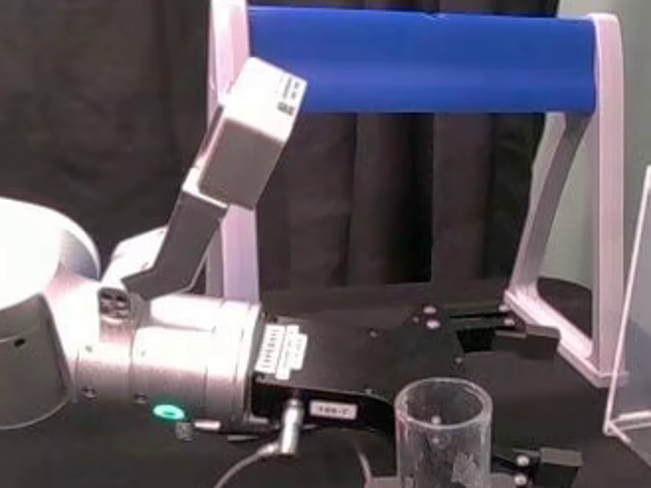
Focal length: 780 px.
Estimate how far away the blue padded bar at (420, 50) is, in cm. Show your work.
Real span: about 6.7 cm
Edges: (419, 110), (422, 12)
Apparent span = sqrt((422 - 419)^2 + (110 - 12)^2) = 98 px
Distance = focal length * real span / apparent span = 780 * 6.7 / 98 = 53.3 cm
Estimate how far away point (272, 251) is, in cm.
119.4
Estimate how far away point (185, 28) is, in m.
1.125
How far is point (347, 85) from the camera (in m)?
0.516
